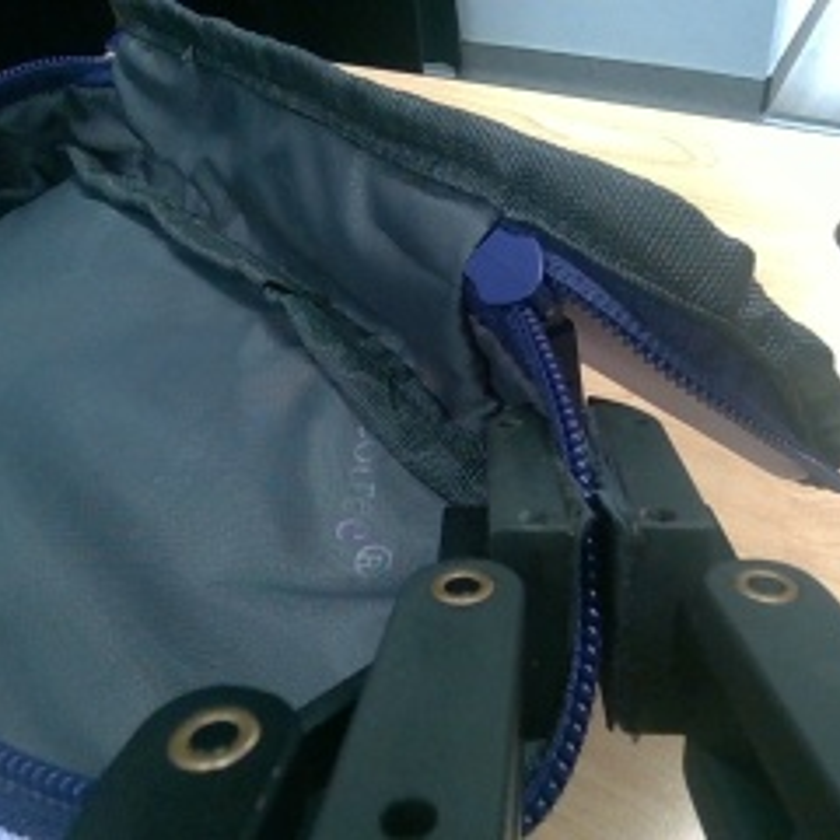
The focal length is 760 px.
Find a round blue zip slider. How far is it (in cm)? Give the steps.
Location: (505, 267)
Endpoints: (476, 298), (533, 241)
Size in pixels = √((533 - 476)² + (298 - 241)²) = 81 px
Physical size ≈ 1.2 cm
Depth = focal length · physical size / size in pixels = 760 · 1.2 / 81 = 11.3 cm
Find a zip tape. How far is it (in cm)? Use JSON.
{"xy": [568, 456], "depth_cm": 9.6}
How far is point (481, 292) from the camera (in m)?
0.121
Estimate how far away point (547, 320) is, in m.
0.117
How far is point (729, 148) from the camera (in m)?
0.392
